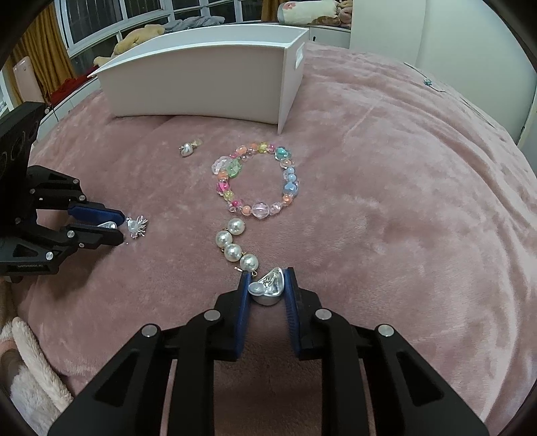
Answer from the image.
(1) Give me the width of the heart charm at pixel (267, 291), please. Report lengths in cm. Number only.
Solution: 2.0
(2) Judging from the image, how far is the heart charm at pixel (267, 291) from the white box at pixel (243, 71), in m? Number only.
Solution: 0.190
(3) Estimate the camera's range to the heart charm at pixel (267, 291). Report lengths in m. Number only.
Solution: 0.109
